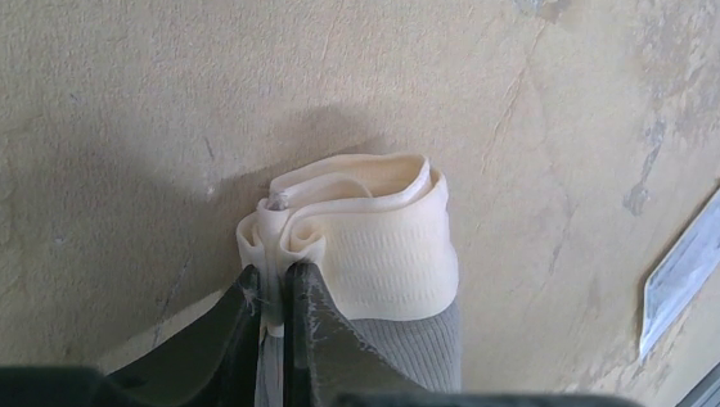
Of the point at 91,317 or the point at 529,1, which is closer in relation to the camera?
the point at 91,317

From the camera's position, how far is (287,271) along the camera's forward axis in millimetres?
142

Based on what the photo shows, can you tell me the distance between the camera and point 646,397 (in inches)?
18.43

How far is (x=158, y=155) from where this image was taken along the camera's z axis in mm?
127

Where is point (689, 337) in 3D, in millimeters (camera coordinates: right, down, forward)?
(282, 114, 501)

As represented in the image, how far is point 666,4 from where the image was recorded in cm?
28.1

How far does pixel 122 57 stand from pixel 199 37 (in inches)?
0.74

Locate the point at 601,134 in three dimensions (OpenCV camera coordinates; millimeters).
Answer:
(115, -34, 274)

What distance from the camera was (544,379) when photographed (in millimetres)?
319

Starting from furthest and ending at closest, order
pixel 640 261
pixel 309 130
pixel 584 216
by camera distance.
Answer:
pixel 640 261
pixel 584 216
pixel 309 130

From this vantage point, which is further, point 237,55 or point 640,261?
point 640,261

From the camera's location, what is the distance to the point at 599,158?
283 mm

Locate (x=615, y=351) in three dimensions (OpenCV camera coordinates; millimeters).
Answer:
(168, 98, 383)

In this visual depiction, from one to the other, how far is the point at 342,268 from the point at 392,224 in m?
0.018

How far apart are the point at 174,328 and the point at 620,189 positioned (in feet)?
0.835

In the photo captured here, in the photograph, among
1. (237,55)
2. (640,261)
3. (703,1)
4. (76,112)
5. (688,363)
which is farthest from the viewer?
(688,363)

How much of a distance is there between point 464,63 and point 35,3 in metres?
0.134

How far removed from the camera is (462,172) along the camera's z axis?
0.209 metres

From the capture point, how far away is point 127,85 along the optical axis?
11.7 centimetres

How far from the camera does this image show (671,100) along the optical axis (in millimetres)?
322

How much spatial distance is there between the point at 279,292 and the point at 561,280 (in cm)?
19.6

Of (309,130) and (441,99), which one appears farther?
(441,99)

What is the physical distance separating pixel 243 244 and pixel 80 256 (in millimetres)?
41
